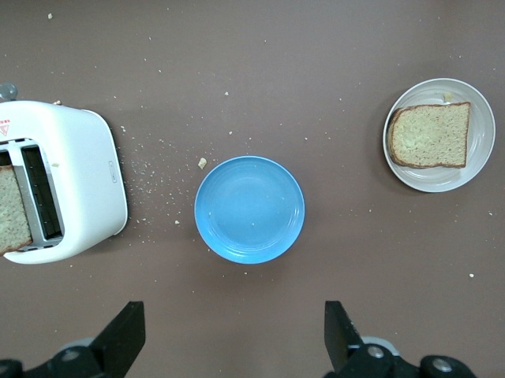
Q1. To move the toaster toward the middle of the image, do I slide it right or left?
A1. right

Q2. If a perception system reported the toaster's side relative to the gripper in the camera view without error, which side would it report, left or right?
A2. left

